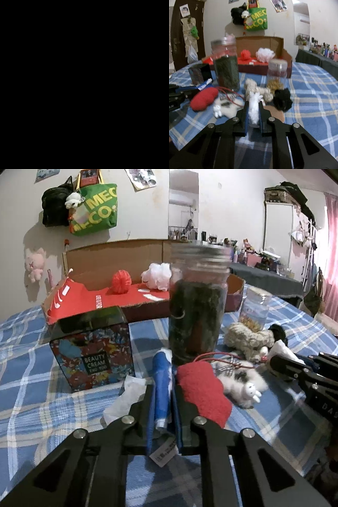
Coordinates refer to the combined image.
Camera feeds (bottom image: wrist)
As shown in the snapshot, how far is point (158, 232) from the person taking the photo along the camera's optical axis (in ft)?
3.681

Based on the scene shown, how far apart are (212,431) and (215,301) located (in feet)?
0.359

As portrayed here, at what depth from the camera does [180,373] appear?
5.45 inches

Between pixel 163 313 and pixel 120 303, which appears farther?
pixel 120 303

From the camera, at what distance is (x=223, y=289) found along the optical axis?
0.452 feet

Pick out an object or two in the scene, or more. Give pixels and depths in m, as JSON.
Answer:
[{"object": "blue cloth", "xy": [162, 377], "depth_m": 0.124}]

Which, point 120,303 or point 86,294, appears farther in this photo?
point 86,294

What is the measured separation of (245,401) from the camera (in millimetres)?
129

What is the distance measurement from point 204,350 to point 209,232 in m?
1.568

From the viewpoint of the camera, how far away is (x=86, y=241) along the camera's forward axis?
930mm

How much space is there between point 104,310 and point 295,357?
0.216 metres

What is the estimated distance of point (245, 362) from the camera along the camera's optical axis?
0.171 metres

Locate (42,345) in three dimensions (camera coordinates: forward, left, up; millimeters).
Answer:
(183, 189, -8)

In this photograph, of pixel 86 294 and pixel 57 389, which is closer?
pixel 57 389

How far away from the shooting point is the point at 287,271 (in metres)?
1.121

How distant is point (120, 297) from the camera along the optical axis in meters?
0.352

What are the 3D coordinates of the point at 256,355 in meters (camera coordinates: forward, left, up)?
(0.181, -0.112, -0.020)

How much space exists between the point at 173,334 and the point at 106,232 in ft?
4.055
